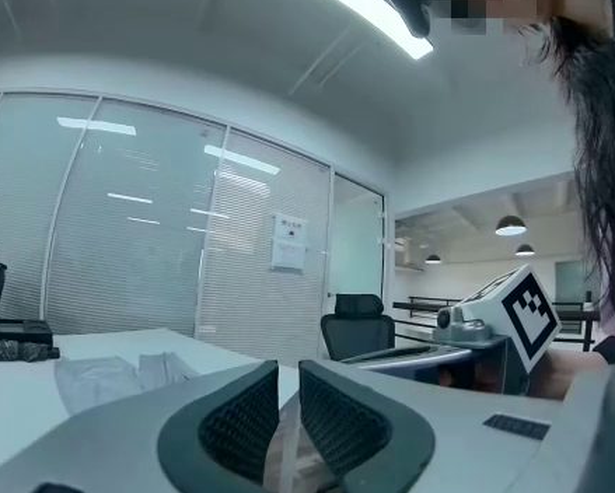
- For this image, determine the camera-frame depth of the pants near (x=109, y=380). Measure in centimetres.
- 40.9 centimetres or so.
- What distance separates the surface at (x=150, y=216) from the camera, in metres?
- About 1.212 metres from the camera.
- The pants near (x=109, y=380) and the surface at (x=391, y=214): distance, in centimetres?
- Best guess: 300.3 centimetres.
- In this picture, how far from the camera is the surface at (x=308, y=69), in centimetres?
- 169.3 centimetres from the camera.
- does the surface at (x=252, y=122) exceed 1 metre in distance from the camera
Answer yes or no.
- Yes
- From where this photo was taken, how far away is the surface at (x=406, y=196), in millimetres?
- The camera is 2625 millimetres from the surface at (x=406, y=196).
